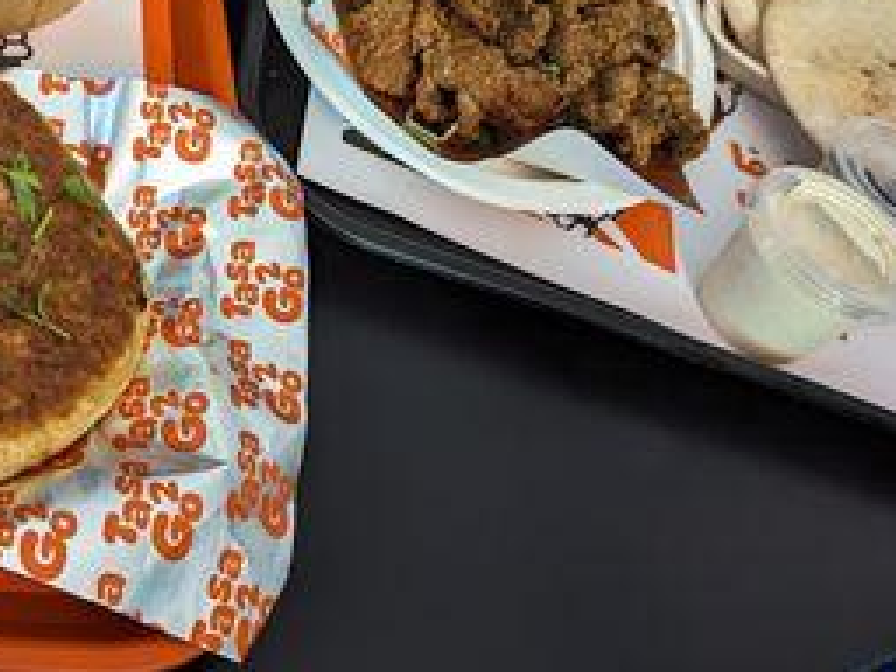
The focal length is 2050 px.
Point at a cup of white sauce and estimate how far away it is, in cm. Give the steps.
Pixel: (806, 267)
Opposite edges: (705, 313), (894, 225)
Size in the image = √((894 - 705)² + (313 - 225)²) = 208 px
True size ≈ 7.5 cm
Distance = focal length × true size / size in the image = 2050 × 7.5 / 208 = 73.9 cm
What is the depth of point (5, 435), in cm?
60.6
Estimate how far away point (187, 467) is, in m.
0.616
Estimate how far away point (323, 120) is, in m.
0.754
